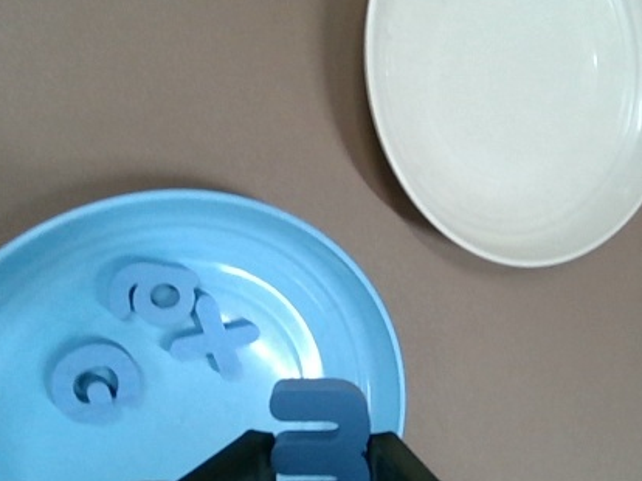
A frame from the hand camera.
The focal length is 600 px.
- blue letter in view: Yes.
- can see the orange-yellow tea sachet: No.
